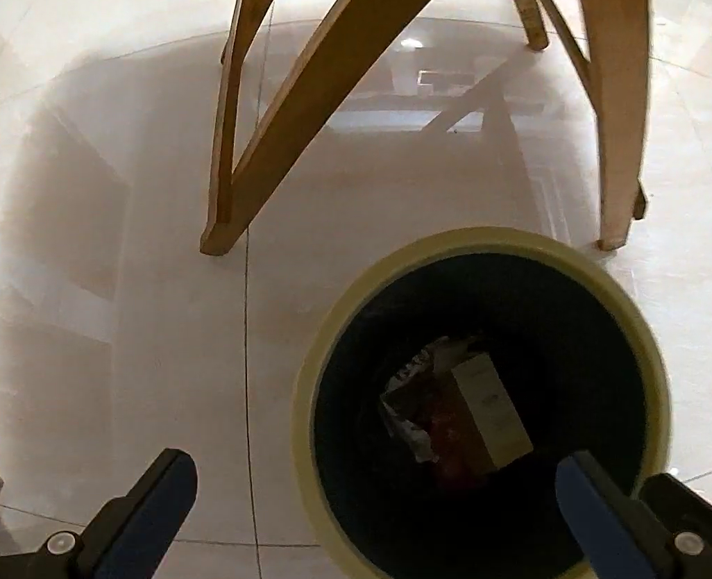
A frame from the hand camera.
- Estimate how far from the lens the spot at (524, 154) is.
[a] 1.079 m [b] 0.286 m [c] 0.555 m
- [c] 0.555 m
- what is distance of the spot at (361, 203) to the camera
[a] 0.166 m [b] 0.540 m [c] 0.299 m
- [b] 0.540 m
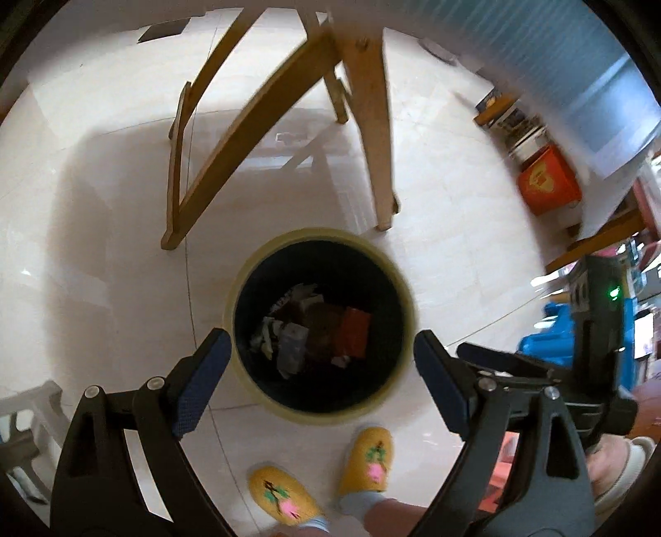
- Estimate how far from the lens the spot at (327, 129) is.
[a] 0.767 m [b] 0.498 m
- [a] 0.767 m
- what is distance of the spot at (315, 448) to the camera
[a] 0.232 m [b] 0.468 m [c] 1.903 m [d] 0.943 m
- [b] 0.468 m
